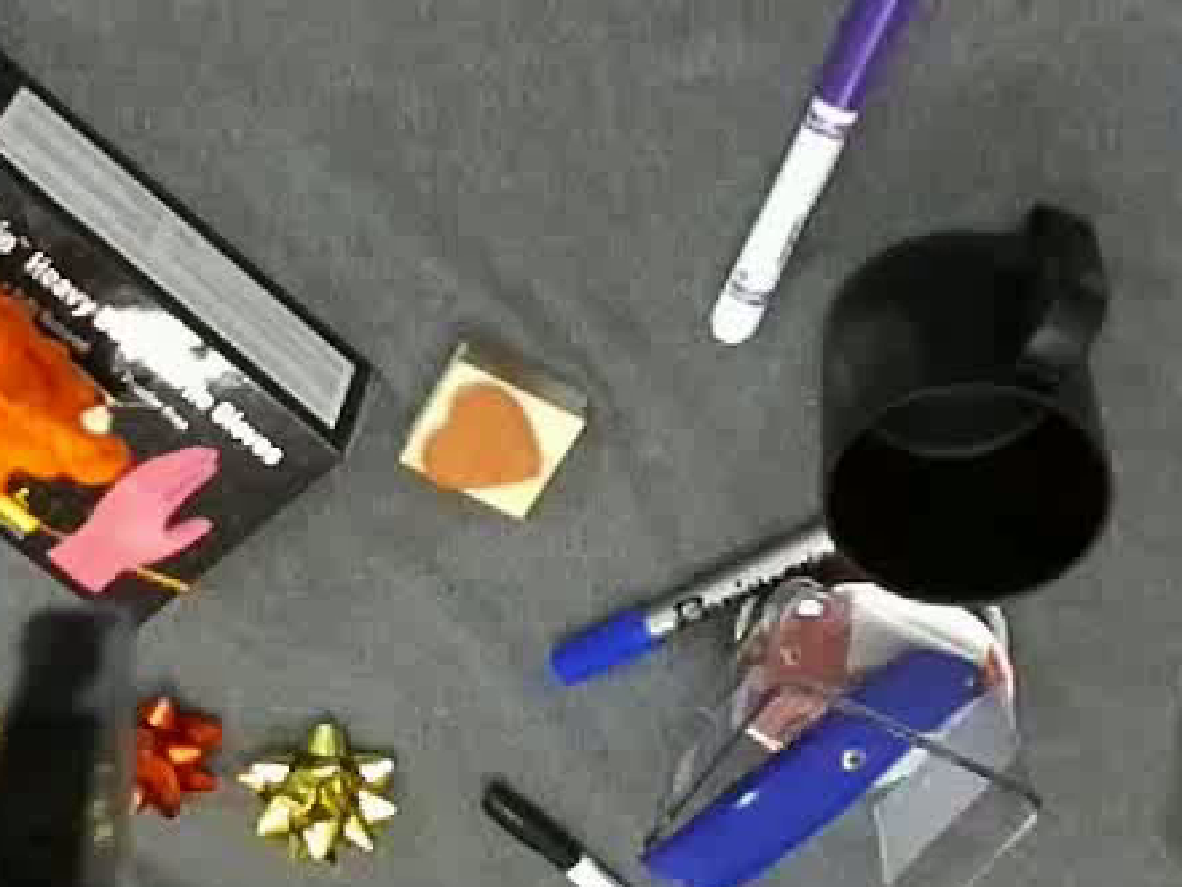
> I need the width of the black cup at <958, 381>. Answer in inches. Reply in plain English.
Width-wise, the black cup at <958, 381> comes in at 3.1 inches.
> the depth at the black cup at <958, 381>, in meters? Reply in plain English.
The distance between the lens and the black cup at <958, 381> is 0.580 meters.
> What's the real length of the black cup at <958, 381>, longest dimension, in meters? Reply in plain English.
The estimated length of the black cup at <958, 381> is 0.118 meters.
